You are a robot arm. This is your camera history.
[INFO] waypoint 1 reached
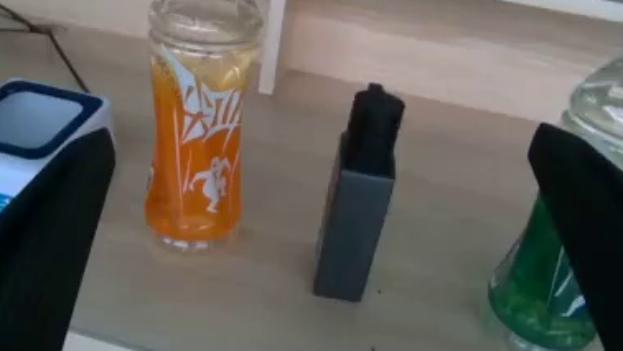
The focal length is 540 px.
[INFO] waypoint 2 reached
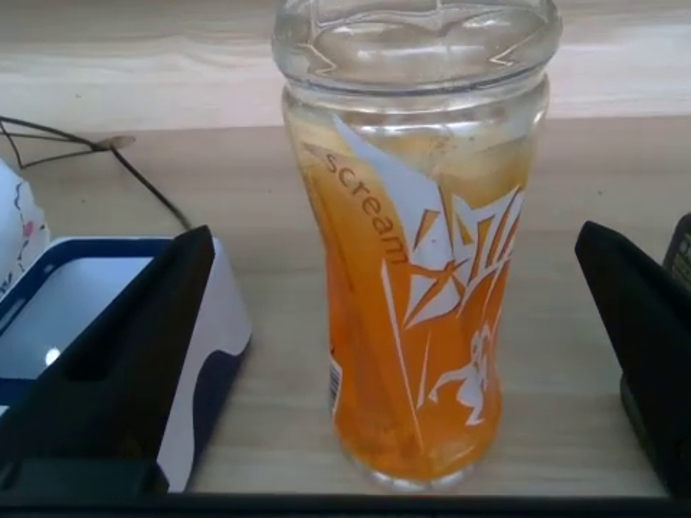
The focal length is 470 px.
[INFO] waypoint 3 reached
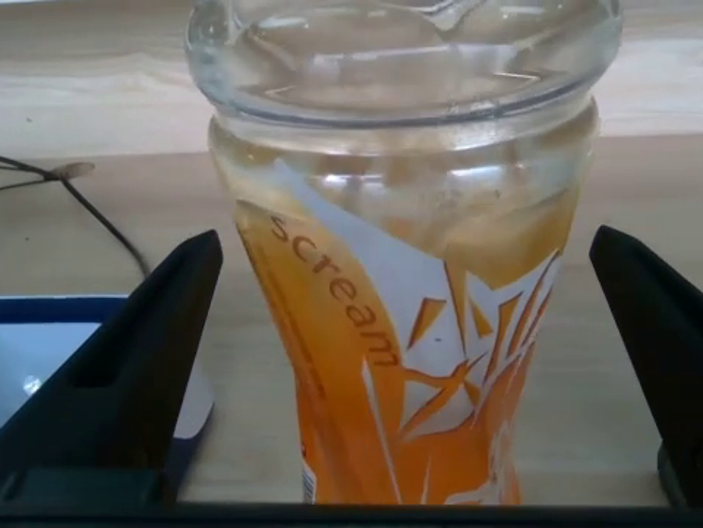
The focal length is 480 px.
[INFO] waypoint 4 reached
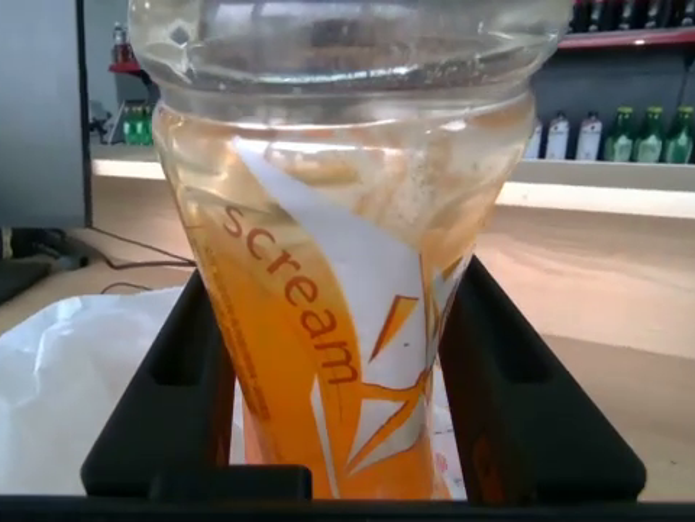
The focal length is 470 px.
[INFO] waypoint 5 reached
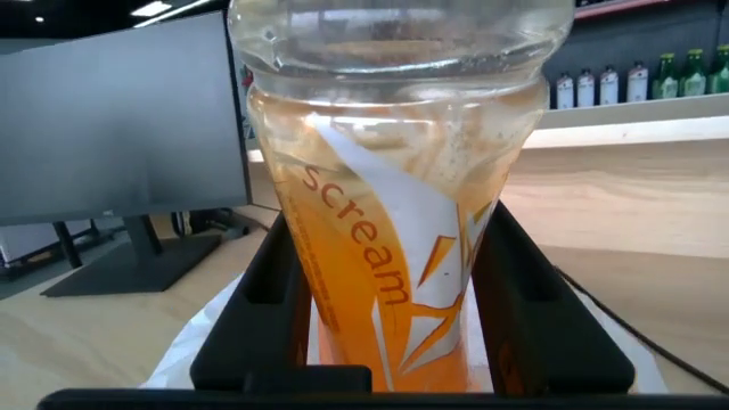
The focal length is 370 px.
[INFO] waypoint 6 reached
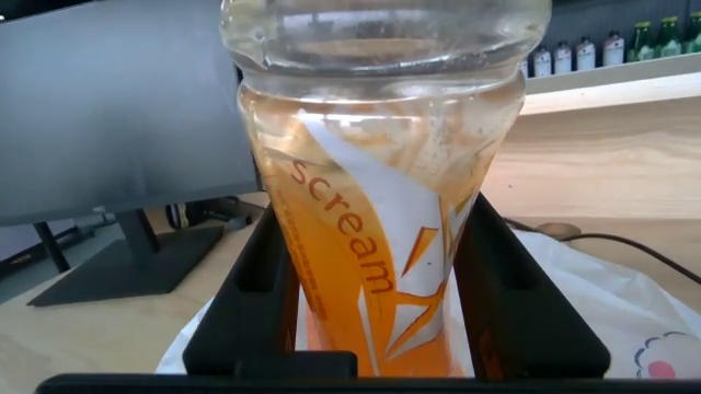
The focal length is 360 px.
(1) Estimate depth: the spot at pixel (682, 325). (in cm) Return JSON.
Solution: {"result_cm": 18.2}
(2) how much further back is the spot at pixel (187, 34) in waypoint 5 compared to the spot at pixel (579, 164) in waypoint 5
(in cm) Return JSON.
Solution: {"result_cm": 8.4}
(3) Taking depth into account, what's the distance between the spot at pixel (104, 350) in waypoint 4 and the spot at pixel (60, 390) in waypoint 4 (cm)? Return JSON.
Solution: {"result_cm": 2.6}
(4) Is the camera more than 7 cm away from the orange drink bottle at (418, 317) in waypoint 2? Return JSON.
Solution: {"result": true}
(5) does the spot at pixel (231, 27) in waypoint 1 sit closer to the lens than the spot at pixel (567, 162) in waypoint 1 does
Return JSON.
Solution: {"result": false}
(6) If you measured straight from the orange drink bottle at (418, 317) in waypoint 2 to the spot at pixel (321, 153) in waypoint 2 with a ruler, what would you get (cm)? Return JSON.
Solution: {"result_cm": 5.3}
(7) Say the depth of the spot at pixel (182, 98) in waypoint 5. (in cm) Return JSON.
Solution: {"result_cm": 52.1}
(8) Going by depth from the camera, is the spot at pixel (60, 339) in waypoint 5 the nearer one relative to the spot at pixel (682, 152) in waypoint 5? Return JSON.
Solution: {"result": false}
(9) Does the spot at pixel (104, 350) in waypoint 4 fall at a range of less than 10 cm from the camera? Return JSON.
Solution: {"result": false}
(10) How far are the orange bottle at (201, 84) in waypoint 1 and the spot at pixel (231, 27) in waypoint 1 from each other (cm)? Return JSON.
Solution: {"result_cm": 3.8}
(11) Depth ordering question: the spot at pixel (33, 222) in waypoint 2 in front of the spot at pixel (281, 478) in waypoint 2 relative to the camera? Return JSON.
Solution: {"result": false}
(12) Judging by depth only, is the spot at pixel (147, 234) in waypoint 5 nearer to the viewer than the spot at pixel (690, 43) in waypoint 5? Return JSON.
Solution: {"result": true}
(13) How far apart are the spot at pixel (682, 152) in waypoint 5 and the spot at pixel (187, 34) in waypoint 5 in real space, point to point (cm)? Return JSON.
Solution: {"result_cm": 61.0}
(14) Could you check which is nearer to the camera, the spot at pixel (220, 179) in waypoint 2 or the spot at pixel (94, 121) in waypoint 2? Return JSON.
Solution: {"result": "spot at pixel (220, 179) in waypoint 2"}
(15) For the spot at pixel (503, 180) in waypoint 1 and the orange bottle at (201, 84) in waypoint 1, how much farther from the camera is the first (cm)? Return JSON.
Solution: {"result_cm": 22.0}
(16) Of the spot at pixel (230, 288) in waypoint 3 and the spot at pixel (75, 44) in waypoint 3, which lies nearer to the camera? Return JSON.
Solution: {"result": "spot at pixel (230, 288) in waypoint 3"}
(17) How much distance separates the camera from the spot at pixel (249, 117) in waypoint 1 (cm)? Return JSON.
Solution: {"result_cm": 56.6}
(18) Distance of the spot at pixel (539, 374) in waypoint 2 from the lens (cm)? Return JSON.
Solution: {"result_cm": 22.2}
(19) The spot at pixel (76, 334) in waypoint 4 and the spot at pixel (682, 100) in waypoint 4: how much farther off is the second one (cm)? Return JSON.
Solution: {"result_cm": 152.9}
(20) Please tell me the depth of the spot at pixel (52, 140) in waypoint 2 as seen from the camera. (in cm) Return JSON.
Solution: {"result_cm": 57.0}
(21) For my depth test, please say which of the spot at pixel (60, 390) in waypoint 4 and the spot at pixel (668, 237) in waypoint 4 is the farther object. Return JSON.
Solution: {"result": "spot at pixel (668, 237) in waypoint 4"}
